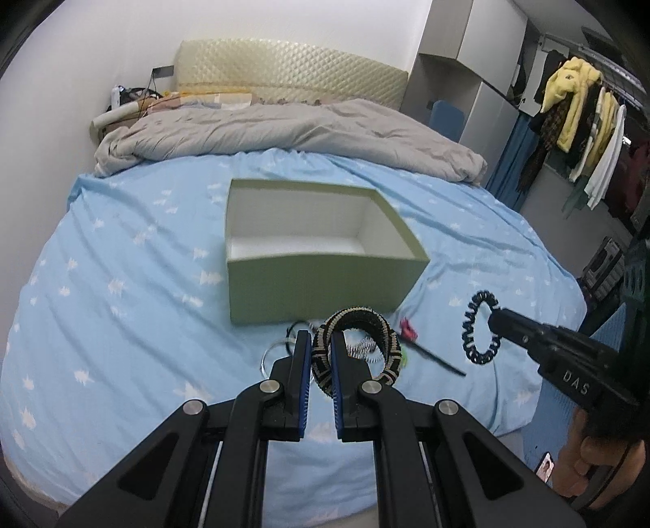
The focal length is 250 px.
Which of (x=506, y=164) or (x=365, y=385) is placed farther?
(x=506, y=164)

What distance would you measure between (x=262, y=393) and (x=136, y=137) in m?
0.829

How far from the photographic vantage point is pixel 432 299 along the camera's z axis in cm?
40.0

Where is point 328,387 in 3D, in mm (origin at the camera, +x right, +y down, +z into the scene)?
(4, 57, 116)

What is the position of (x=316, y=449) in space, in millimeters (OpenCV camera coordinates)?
(-3, 179, 208)

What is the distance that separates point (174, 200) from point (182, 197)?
1.9cm

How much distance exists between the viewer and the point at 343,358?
98 mm

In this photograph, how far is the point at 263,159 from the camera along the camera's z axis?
0.648m

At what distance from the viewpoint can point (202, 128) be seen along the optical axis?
0.657 meters

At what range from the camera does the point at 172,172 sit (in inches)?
21.34

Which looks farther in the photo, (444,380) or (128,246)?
(128,246)

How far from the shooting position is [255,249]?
39.7 centimetres

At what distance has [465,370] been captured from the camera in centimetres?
30.6

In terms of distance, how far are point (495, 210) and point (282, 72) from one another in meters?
1.588

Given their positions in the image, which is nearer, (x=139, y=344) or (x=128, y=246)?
(x=139, y=344)

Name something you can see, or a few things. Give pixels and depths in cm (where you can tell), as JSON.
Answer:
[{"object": "silver bangle", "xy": [270, 353]}, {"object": "black-and-cream woven bangle", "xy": [362, 325]}, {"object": "blue star-print sheet", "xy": [122, 325], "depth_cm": 24.5}, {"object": "grey duvet", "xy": [284, 130], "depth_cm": 70.4}, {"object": "black hair stick", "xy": [439, 360], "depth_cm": 30.9}, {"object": "open green box", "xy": [321, 284], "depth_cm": 28.2}]

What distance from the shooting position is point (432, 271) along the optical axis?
0.454m

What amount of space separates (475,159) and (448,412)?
1.308m
